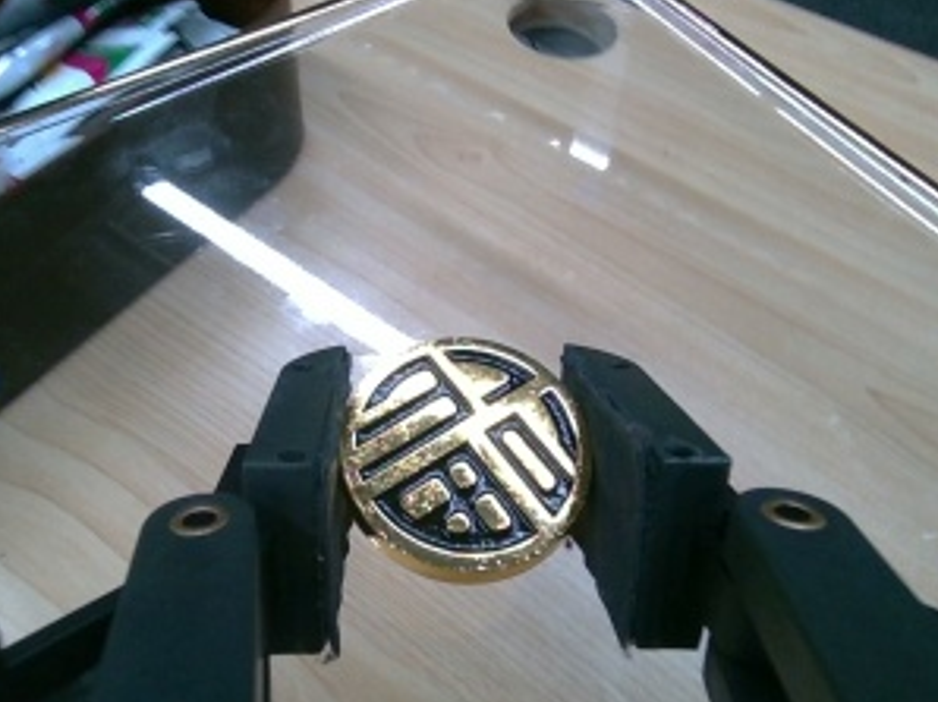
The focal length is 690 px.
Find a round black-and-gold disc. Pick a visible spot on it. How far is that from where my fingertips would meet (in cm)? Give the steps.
Where the fingertips would meet: pixel (452, 392), depth: about 11.2 cm
Round black-and-gold disc: pixel (461, 451), depth: about 8.7 cm
Ahead = object depth - fingertip depth = 8.7 - 11.2 = -2.5 cm
Right of the fingertips: about -0.1 cm
Down from the fingertips: about 0.6 cm
Total distance = sqrt(ahead^2 + right^2 + down^2) = sqrt((-2.5)^2 + (-0.1)^2 + 0.6^2) = 2.6 cm
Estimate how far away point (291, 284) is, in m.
0.230
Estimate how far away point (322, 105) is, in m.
0.278
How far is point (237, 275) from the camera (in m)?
0.231
